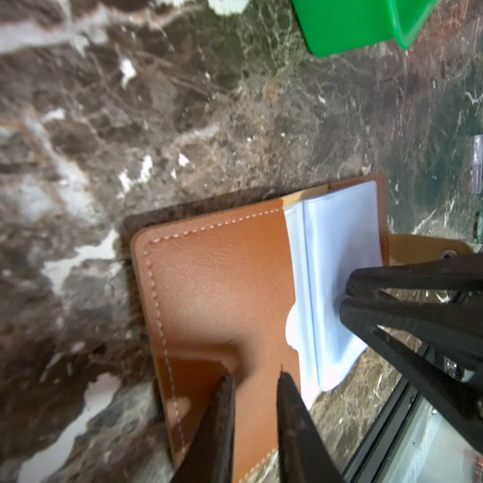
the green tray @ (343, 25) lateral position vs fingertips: 3.7 centimetres to the right
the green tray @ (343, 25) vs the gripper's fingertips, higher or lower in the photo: higher
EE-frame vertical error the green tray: 10.8 centimetres up
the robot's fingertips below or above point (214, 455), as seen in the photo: above
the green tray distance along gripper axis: 6.8 centimetres
